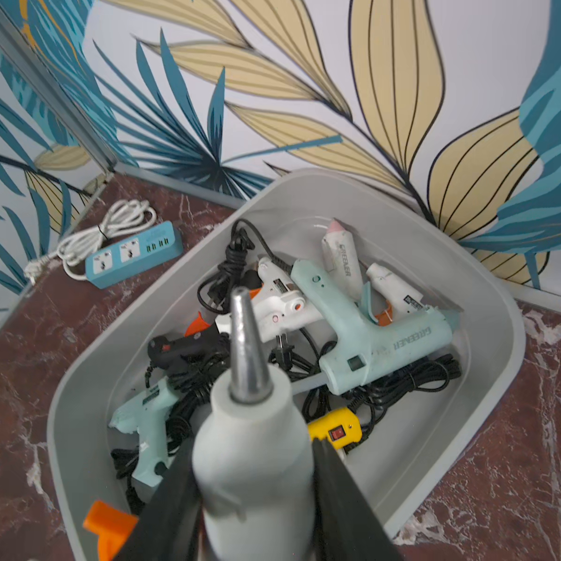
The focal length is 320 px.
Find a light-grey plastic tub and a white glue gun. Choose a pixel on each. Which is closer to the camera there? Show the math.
Light-grey plastic tub: at (401, 462), depth ≈ 31.3 cm
White glue gun: at (285, 312), depth ≈ 38.1 cm
Compare the depths: 31.3 < 38.1
Answer: light-grey plastic tub
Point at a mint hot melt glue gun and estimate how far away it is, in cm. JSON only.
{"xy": [373, 349], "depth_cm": 32.3}
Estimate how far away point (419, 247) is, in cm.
36.8
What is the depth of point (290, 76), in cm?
33.2
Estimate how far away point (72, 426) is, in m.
0.371
